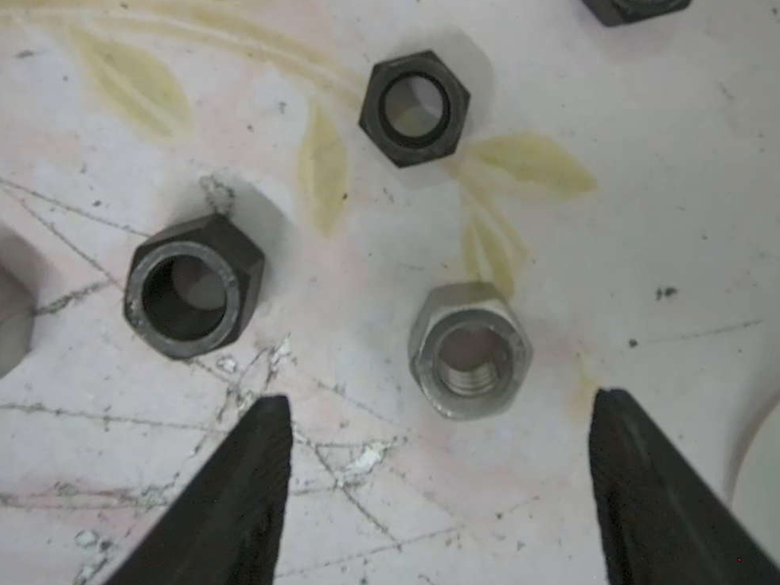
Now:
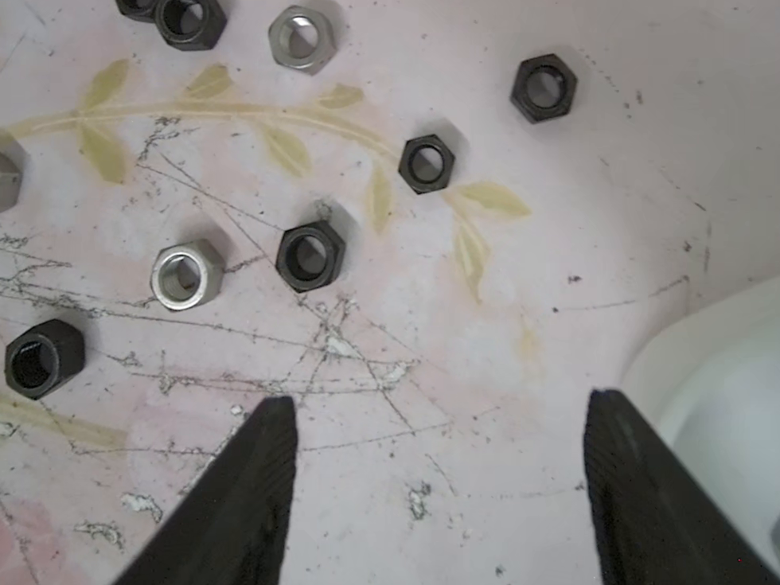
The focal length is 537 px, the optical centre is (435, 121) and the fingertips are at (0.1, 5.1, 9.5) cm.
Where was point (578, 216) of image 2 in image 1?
[677, 190]
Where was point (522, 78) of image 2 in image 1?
out of view
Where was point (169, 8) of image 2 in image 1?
out of view
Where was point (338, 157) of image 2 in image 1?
[241, 95]
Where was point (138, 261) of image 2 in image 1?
out of view
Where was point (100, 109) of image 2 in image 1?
out of view
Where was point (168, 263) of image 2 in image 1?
out of view
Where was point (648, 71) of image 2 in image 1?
out of view
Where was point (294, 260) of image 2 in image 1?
[168, 297]
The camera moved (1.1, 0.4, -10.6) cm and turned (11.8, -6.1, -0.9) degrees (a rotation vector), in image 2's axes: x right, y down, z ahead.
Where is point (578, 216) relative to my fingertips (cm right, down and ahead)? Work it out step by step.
Match in image 1: (677, 190)
Lens distortion: small
With the camera's turn undone = (677, 190) rotated by (-11.8, 6.1, 0.9) degrees = (763, 320)
Shift in x = 763 - 578 = 185 px
Pixels from centre = 763 - 435 = 328 px
Depth = (focal length × move right - pixels from centre × move ahead) / shift = (537 × 1.1 - 328 × (-10.6)) / 185 = (590.7 - (-3476.8)) / 185 = 4067.5 / 185 = 22.0 cm
Right of the camera ≈ 5.8 cm
Down from the camera ≈ 3.7 cm
Offset = (right, down, depth) - fingertips = (5.8, 3.7, 22.0) - (0.1, 5.1, 9.5) = (5.7, -1.4, 12.5) cm
Would closing now pinch that exact spot? no
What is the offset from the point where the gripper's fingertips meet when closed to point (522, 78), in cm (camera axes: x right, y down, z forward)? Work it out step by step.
Match in image 1: out of view, so can't triangulate
Depth ≈ 21.5 cm
Right of the camera = (x - centre x) × depth / focal length = (522 - 435) × 21.5 / 537 = 3.5 cm
Down from the camera = (y - centre y) × depth / focal length = (78 - 121) × 21.5 / 537 = -1.7 cm
Offset = (right, down, depth) - fingertips = (3.5, -1.7, 21.5) - (0.1, 5.1, 9.5) = (3.4, -6.8, 12.0) cm
Would closing now pinch that exact spot? no
